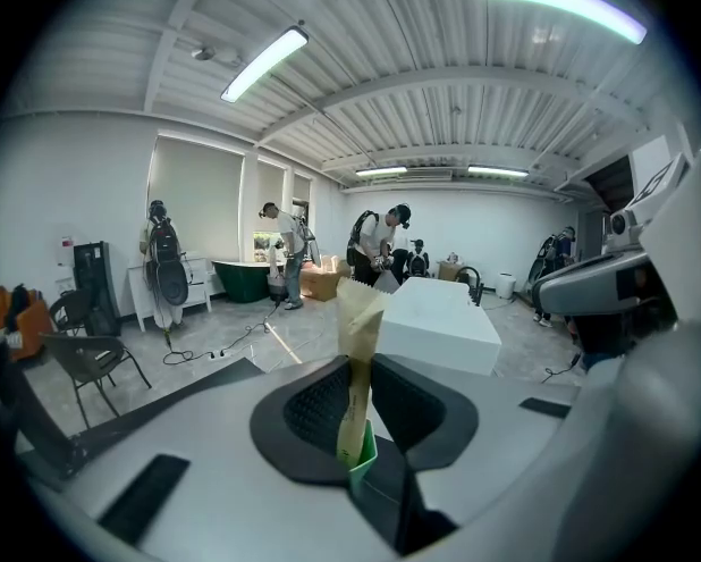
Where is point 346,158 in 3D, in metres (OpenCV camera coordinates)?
(-0.102, -2.726, 3.297)

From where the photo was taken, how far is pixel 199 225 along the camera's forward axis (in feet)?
6.85

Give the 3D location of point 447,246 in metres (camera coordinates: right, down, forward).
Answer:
(2.489, -0.860, 3.983)

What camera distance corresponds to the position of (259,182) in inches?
111.50

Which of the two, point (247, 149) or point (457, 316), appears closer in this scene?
point (457, 316)

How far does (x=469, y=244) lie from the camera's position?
3713mm

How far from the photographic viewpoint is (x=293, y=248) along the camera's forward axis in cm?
218.8

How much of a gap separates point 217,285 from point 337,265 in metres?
2.04

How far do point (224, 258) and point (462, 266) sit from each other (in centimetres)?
489.3

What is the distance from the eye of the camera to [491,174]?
2.82 meters

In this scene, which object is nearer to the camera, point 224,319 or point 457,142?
point 224,319

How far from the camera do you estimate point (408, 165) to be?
11.264 feet

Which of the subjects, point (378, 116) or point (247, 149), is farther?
point (247, 149)

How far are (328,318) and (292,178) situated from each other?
314.2 centimetres

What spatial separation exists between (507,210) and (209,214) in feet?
20.25

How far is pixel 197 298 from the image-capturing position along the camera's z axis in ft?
6.03

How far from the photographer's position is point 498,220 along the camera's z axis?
126.95 inches
